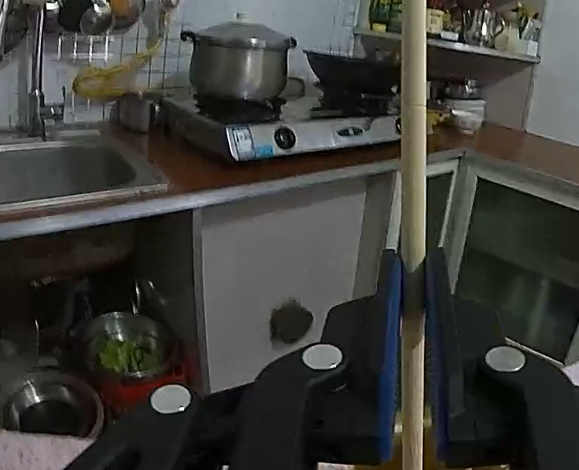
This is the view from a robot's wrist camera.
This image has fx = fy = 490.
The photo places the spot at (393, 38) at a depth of 1.69 m.
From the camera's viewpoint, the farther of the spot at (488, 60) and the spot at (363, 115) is the spot at (488, 60).
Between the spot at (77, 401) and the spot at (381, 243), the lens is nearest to the spot at (77, 401).
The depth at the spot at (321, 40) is 1.66 m.
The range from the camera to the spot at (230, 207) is 1.02 m.
